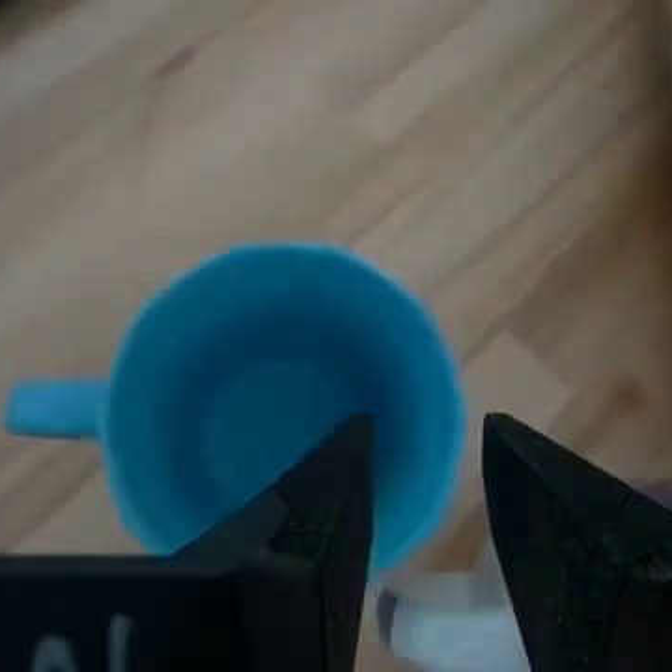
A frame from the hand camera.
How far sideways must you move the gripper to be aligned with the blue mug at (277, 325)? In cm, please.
4.2 to the left
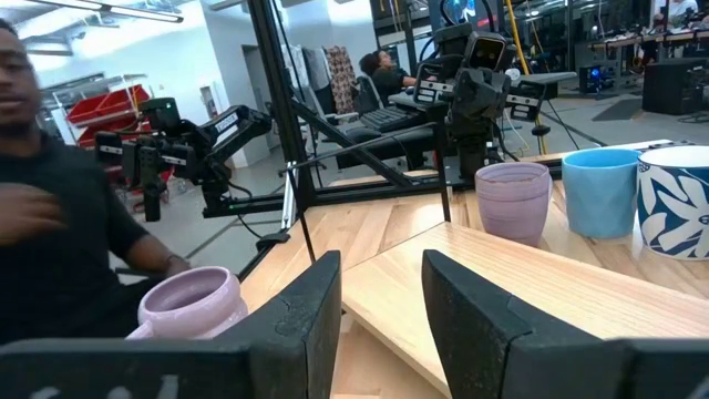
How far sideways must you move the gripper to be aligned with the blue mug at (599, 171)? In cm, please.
28.4 to the right
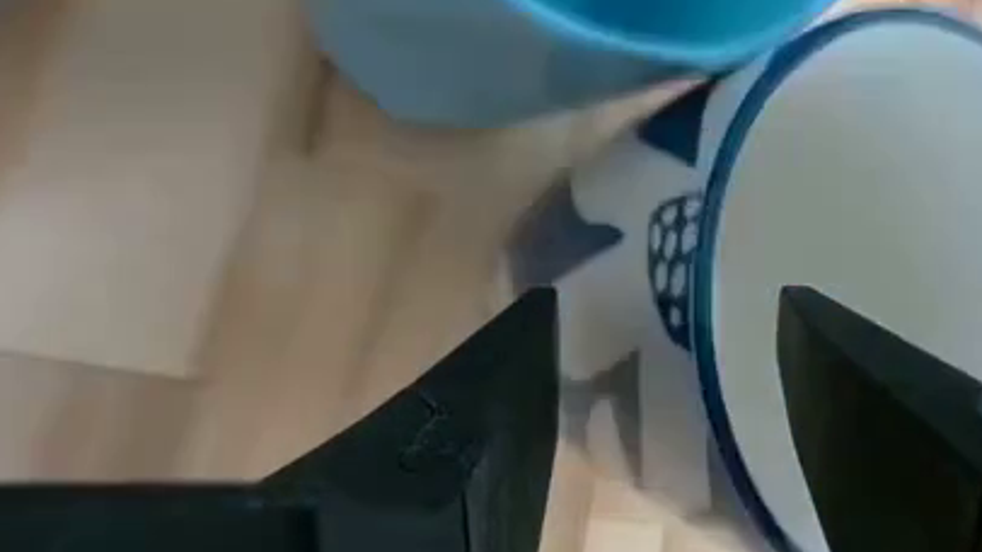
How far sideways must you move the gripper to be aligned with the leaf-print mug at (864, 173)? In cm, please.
3.4 to the right
